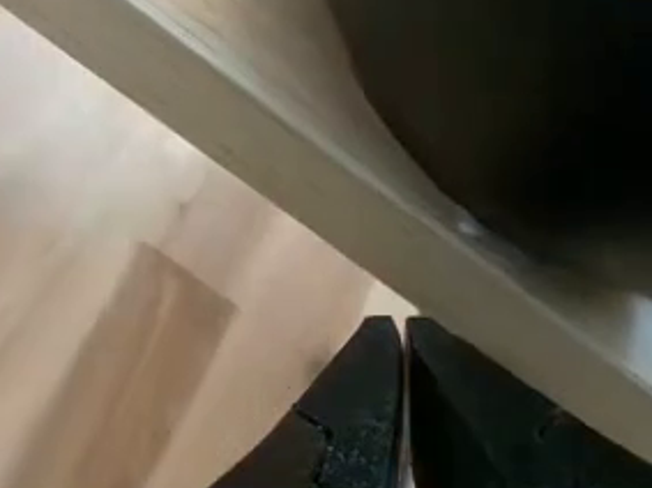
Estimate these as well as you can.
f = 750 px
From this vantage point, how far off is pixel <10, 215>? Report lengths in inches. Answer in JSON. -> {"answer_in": 10.1}
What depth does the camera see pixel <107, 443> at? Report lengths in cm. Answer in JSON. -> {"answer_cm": 23.1}
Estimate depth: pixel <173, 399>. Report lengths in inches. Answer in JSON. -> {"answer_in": 10.0}
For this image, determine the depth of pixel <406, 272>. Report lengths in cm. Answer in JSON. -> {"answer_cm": 9.4}
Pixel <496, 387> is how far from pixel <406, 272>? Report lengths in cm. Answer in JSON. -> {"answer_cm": 2.0}
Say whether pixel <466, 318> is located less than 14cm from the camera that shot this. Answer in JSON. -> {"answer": true}
